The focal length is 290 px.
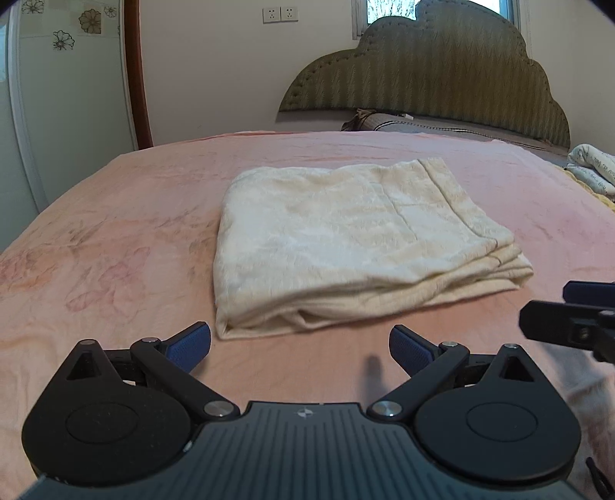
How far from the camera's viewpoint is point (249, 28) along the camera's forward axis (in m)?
1.11

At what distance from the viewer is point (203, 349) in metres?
0.12

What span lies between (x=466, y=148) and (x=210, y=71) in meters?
1.32

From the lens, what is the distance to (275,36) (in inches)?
45.29

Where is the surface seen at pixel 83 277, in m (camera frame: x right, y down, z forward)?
(-0.213, 0.018, 0.215)

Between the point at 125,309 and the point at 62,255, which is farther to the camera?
the point at 62,255

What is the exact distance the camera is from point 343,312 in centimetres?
17.4

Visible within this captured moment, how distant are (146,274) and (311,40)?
1498 millimetres

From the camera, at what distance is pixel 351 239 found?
0.23 meters

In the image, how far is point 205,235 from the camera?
0.895ft

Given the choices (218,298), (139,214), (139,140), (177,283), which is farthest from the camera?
(139,140)

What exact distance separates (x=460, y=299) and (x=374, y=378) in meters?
0.11

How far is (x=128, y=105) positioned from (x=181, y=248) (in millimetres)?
1504

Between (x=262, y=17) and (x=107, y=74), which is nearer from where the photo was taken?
(x=107, y=74)

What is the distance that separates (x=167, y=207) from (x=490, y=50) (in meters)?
1.92

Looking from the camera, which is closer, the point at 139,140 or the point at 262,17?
the point at 262,17

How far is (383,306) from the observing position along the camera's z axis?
17.8 cm

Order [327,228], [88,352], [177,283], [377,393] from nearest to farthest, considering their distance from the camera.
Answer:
[88,352], [377,393], [177,283], [327,228]

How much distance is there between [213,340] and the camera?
17.2 centimetres

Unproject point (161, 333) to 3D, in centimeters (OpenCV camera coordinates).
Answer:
(-9.8, 5.1, 17.4)

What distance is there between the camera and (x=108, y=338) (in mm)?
165

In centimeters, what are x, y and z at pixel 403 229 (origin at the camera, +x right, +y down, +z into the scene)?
(8.8, -2.6, 24.5)

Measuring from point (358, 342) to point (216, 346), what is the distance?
0.295 feet
